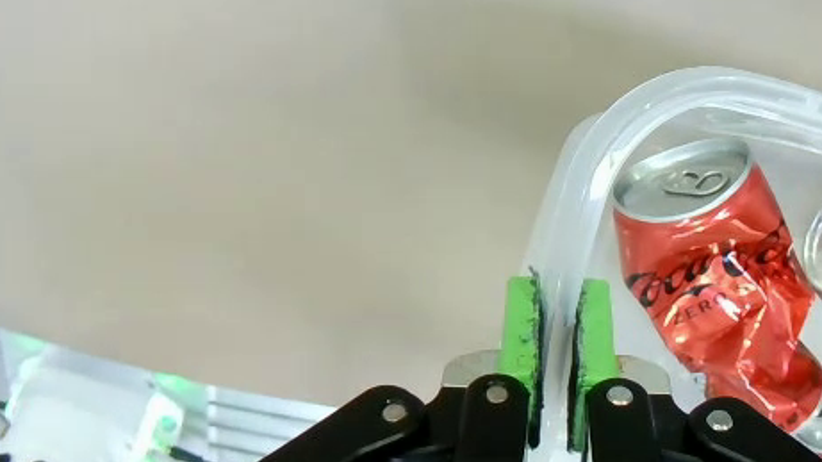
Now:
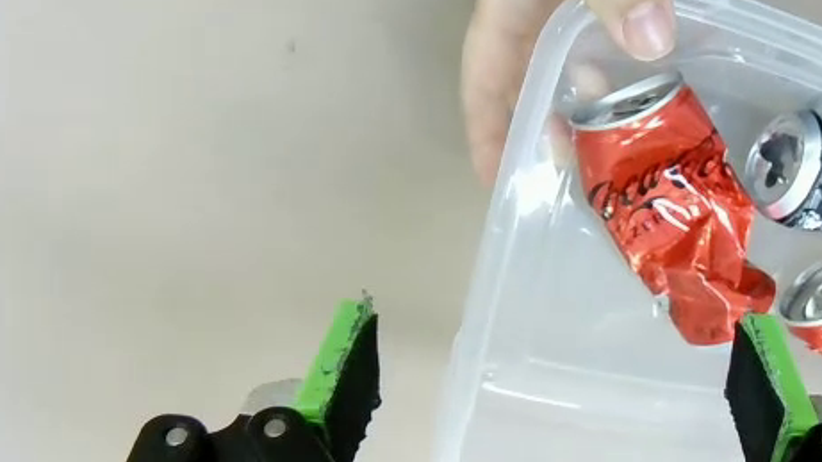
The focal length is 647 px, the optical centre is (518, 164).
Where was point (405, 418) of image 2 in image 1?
[418, 140]
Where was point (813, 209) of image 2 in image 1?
moved
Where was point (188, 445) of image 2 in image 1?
on the gripper
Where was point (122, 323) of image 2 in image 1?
[95, 37]
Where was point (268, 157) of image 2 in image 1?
out of view
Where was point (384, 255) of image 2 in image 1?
out of view
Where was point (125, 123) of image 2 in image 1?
out of view
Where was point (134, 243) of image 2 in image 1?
out of view
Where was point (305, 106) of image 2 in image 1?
out of view
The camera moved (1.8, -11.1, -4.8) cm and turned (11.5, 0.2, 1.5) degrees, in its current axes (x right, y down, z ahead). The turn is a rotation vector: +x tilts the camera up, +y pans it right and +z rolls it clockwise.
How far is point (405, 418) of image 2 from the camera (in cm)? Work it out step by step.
Same point in image 1: (418, 140)
Lens distortion: too large to triangulate
Depth by eye: about 41.3 cm
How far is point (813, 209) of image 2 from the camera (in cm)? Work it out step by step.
Same point in image 1: it moved, so can't triangulate
Depth by eye: about 25.2 cm
